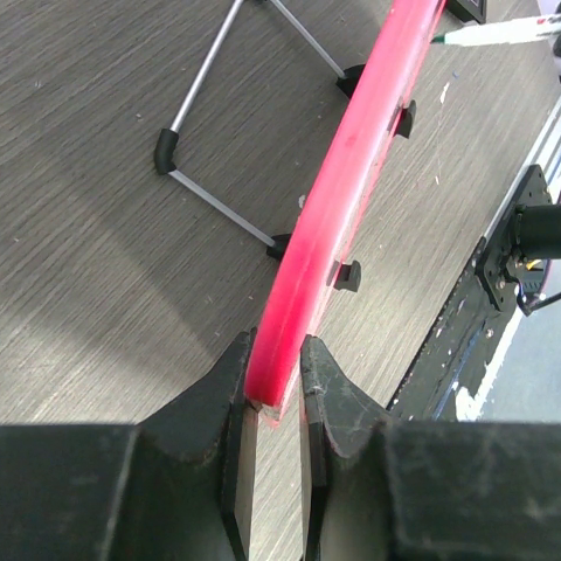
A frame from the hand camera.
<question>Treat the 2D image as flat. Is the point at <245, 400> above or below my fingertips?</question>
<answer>below</answer>
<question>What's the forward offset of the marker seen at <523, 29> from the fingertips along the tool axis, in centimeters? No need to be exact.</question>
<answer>15 cm</answer>
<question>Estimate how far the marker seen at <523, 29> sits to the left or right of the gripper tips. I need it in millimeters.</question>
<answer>right by 112 mm</answer>
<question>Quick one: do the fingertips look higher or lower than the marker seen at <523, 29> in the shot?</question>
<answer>lower</answer>
